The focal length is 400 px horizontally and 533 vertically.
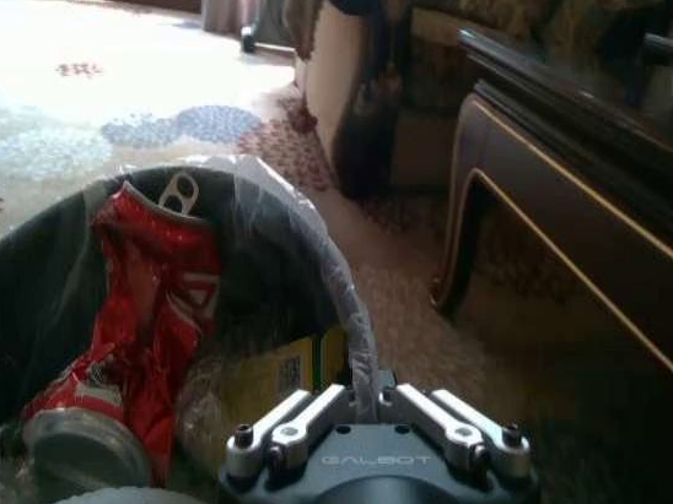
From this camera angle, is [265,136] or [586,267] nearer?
[586,267]

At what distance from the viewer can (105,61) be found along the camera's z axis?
2.041 m

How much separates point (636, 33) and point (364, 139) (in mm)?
967

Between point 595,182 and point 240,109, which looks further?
point 240,109

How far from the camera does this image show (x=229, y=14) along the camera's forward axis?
2.886 metres

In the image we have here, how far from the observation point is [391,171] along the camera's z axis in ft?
4.665

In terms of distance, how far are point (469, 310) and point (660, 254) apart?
1.901 feet

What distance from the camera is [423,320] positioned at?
1026 millimetres

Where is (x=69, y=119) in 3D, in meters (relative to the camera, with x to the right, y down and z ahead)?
(-1.011, -0.376, 1.510)

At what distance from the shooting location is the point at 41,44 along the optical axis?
2.070 metres

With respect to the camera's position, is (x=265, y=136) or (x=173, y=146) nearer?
(x=173, y=146)

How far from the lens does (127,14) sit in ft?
9.461

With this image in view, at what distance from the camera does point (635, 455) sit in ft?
2.681

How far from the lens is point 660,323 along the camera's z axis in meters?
0.520

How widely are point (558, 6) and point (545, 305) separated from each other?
85.2 cm

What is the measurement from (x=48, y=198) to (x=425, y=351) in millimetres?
1099

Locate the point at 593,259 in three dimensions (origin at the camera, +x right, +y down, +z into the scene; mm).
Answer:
(402, 9, 614)
